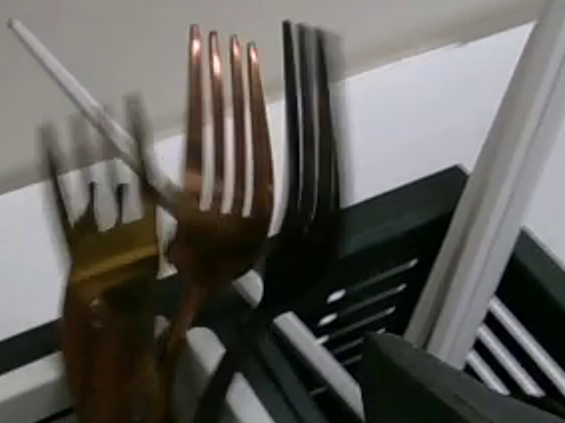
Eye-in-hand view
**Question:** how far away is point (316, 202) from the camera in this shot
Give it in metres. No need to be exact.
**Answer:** 0.18 meters, roughly.

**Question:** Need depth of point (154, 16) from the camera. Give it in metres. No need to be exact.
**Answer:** Approximately 0.37 meters.

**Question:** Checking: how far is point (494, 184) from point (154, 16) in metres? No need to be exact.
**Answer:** Looks like 0.21 meters.

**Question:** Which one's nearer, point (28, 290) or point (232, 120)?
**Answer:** The nearer one is point (232, 120).

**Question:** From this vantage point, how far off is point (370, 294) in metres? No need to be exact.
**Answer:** I'd say 0.24 meters.

